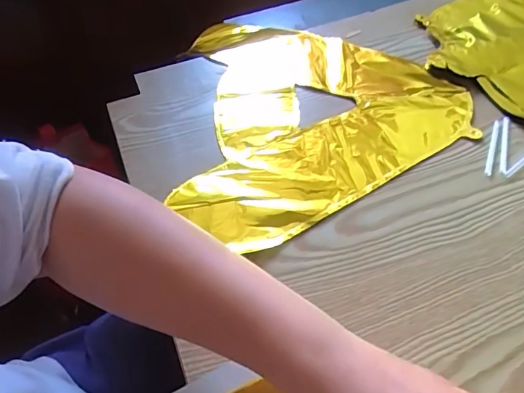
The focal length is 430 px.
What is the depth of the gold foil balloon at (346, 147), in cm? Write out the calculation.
Edges: (166, 203), (481, 131)
Actual size ≈ 36.4 cm
Size in the image = sqrt((481 - 166)^2 + (203 - 131)^2) = 323 px
Distance from the camera = focal length * actual size / size in the image = 430 * 36.4 / 323 = 48.5 cm
